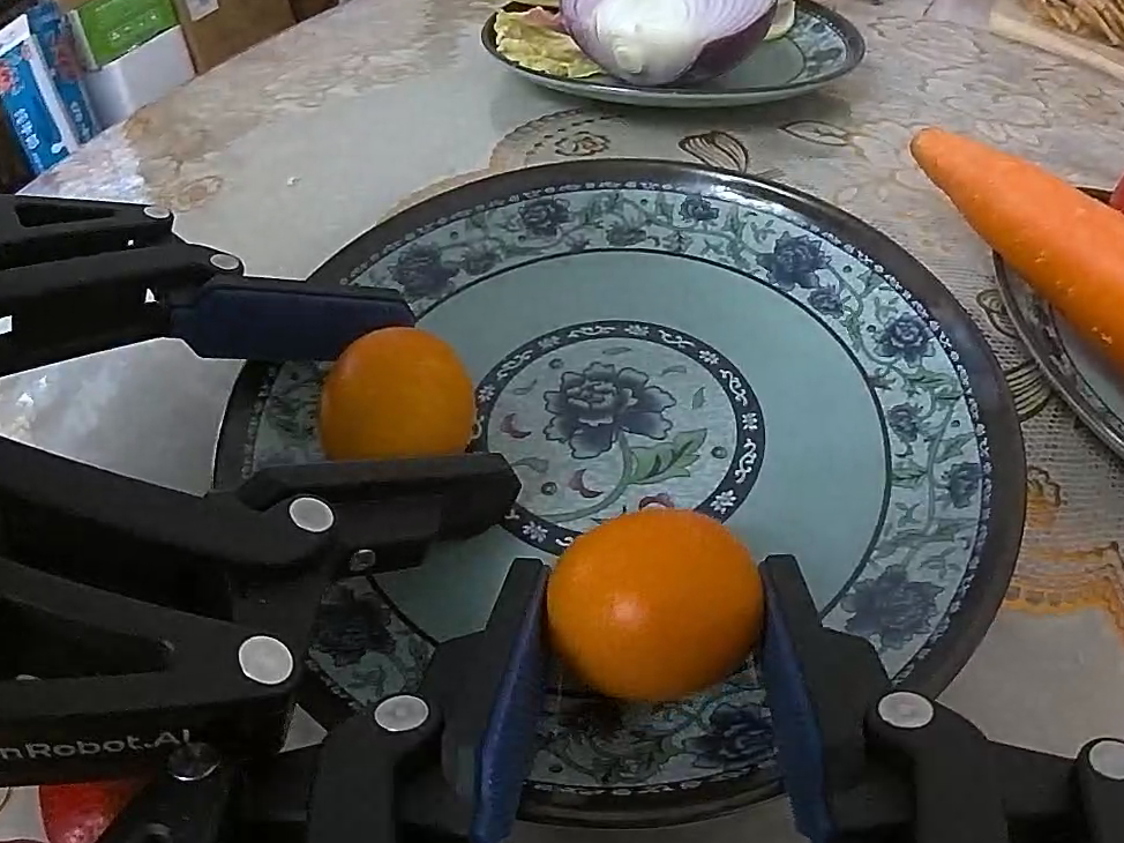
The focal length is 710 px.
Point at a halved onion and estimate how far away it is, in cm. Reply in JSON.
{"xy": [672, 13], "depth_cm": 24.1}
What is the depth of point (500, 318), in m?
0.18
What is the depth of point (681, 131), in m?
0.26
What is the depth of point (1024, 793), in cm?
6.5
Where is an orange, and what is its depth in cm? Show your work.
Location: (653, 597)
Opposite edges: (558, 653), (750, 557)
Span in pixels = √((750 − 558)² + (653 − 557)²) = 215 px
Physical span ≈ 3.3 cm
Distance = focal length × physical span / span in pixels = 710 × 3.3 / 215 = 10.9 cm
